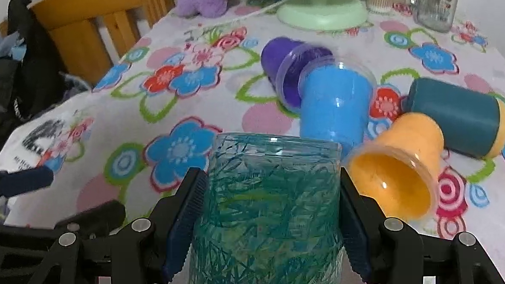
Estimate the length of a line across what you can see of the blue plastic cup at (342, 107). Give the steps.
Physical size ≈ 5.9 cm
Endpoints: (301, 98), (368, 113)
Size in the image = √((368 - 301)² + (113 - 98)²) = 69 px
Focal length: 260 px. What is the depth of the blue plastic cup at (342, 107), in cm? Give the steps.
Depth = focal length · physical size / size in the image = 260 · 5.9 / 69 = 22.2 cm
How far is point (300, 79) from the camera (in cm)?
24.9
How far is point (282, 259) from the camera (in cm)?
7.9
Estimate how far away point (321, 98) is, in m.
0.212
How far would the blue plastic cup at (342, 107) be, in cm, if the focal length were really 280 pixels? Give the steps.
Depth = focal length · physical size / size in the image = 280 · 5.9 / 69 = 23.9 cm
